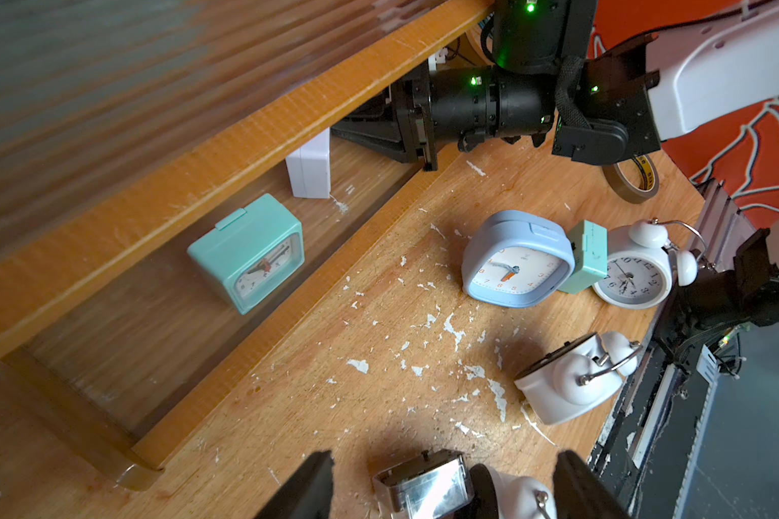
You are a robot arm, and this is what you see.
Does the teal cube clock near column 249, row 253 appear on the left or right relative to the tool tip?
left
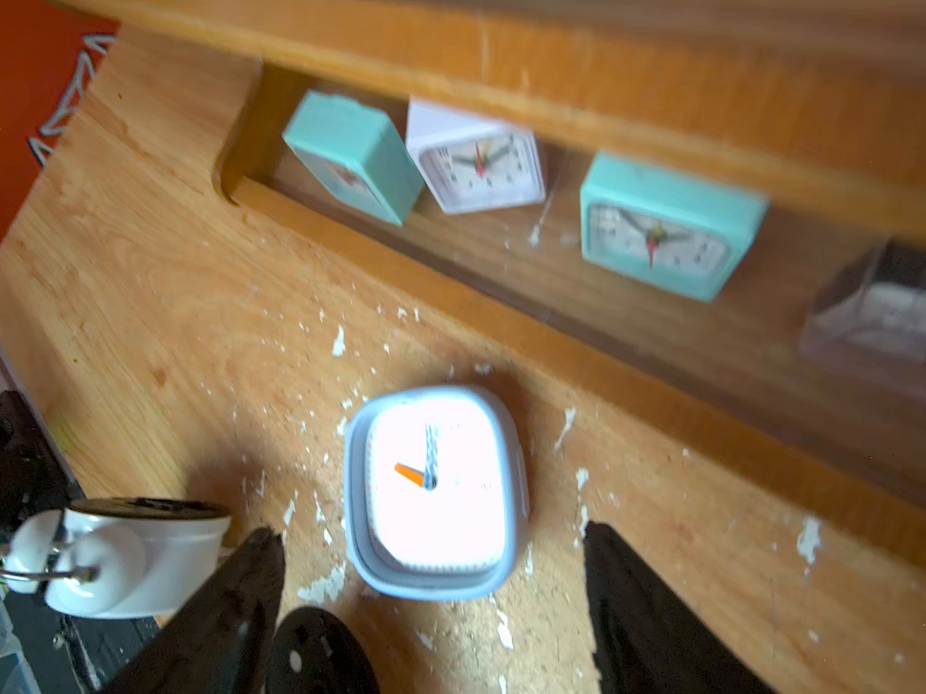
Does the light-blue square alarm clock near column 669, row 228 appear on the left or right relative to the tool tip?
right
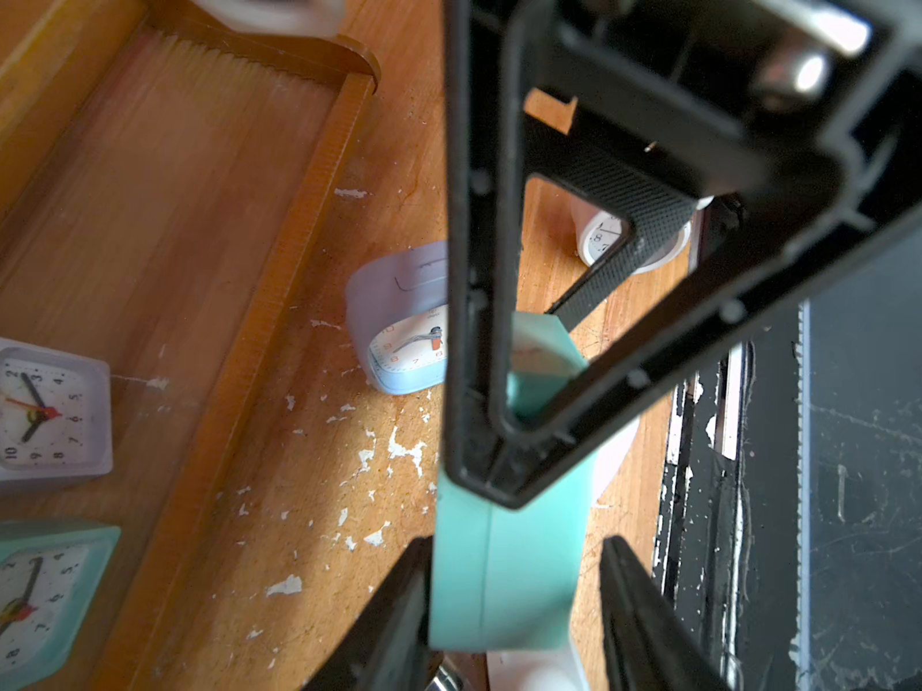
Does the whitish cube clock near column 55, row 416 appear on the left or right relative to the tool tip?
left
